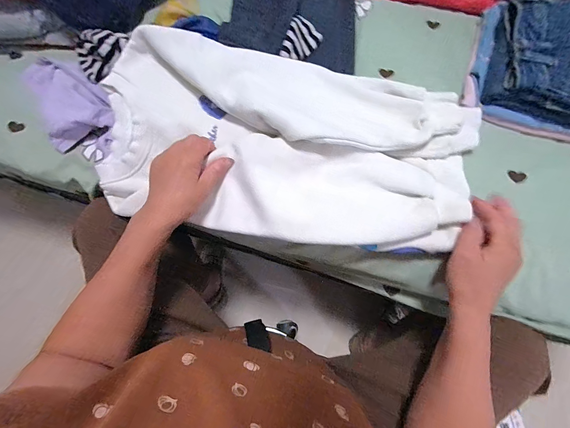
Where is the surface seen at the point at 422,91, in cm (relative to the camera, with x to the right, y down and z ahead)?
(20.9, -18.6, 42.2)

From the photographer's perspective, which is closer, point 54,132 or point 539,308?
point 539,308

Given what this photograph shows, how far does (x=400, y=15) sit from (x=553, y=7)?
225mm

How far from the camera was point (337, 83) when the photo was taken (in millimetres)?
423

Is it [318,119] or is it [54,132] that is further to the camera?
[54,132]

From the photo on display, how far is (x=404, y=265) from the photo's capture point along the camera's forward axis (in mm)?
404

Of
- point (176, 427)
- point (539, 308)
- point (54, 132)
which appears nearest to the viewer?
point (176, 427)

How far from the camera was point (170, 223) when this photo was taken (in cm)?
35.5

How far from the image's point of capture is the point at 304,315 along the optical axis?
0.871 metres

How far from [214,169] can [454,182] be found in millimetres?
336

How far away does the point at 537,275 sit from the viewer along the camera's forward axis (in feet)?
1.208

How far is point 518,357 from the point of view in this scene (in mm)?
383

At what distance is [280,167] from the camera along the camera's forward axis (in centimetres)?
38.0

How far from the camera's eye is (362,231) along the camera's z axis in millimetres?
364

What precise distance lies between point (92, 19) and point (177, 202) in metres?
0.497

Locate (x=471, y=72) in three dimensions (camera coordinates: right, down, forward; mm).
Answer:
(316, -241, 470)

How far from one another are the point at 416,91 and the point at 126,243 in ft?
1.522

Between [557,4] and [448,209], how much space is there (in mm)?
369

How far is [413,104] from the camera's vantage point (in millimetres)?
416

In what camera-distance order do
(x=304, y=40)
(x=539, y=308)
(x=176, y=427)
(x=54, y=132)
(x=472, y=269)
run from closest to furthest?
(x=176, y=427)
(x=472, y=269)
(x=539, y=308)
(x=54, y=132)
(x=304, y=40)

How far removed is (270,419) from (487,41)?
0.639 m

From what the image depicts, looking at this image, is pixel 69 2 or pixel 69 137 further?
pixel 69 2

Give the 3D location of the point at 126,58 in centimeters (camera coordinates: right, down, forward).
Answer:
(-23.6, -23.1, 41.2)
